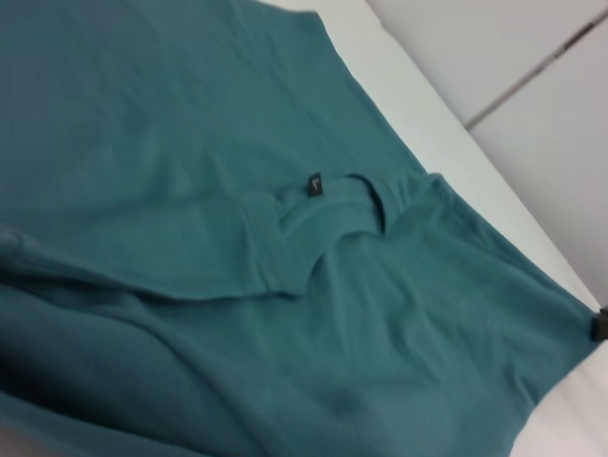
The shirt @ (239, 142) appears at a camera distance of 39.6 centimeters.
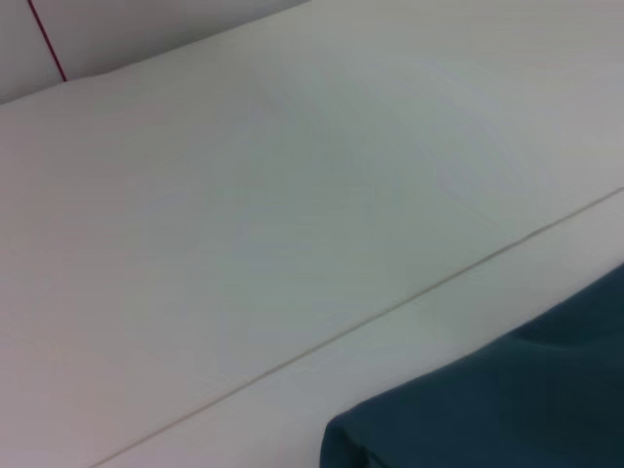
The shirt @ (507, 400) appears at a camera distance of 24.3 centimeters.
